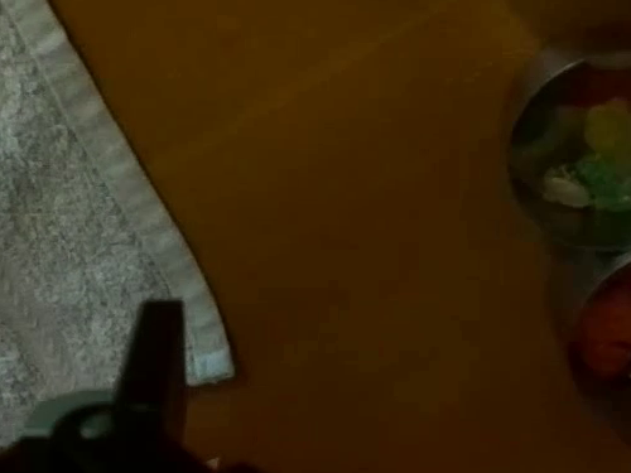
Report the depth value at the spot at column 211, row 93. About 29.2 centimeters.
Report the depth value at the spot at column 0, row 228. About 30.8 centimeters.
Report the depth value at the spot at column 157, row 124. About 29.7 centimeters.
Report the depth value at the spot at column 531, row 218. About 29.8 centimeters.
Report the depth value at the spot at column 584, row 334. About 30.7 centimeters.
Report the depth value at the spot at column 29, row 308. About 32.5 centimeters.
